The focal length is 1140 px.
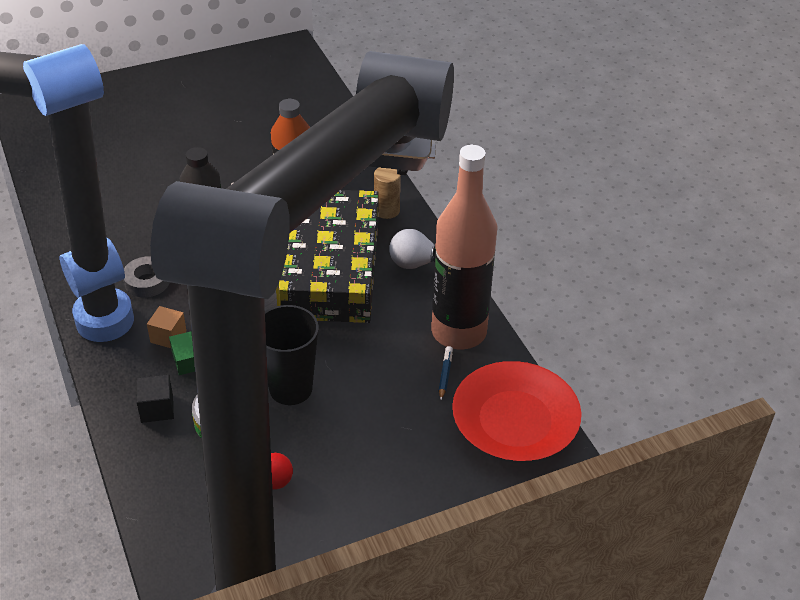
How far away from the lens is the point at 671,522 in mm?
1118

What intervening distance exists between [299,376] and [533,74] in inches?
87.59

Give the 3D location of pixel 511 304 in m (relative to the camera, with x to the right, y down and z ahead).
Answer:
(0.267, 0.011, 2.737)

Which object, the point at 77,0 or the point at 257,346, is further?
the point at 77,0

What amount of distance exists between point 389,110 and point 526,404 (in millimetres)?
593

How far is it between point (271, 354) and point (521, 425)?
1.070ft

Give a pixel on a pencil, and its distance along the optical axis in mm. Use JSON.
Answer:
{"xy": [445, 371], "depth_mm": 1489}

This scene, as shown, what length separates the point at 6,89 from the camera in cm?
123.5

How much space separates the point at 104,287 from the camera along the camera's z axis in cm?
148.3

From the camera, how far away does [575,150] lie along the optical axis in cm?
317.0

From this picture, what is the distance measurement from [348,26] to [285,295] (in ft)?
7.37

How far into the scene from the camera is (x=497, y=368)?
4.858ft

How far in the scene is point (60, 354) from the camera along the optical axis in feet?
7.79

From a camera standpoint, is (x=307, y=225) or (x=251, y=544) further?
(x=307, y=225)

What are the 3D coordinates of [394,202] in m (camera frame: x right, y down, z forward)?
(-0.008, -0.145, 1.697)

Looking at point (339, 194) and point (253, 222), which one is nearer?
point (253, 222)

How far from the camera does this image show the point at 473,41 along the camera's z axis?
3.56 metres

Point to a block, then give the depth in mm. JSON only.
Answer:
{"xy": [165, 326], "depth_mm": 1502}

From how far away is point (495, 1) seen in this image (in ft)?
12.23
